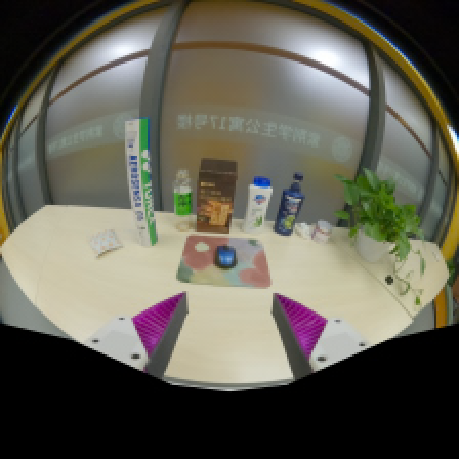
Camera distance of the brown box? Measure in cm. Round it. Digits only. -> 52
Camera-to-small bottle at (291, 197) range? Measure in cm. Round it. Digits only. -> 58
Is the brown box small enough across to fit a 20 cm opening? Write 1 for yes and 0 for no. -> 1
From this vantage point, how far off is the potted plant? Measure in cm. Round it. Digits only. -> 48
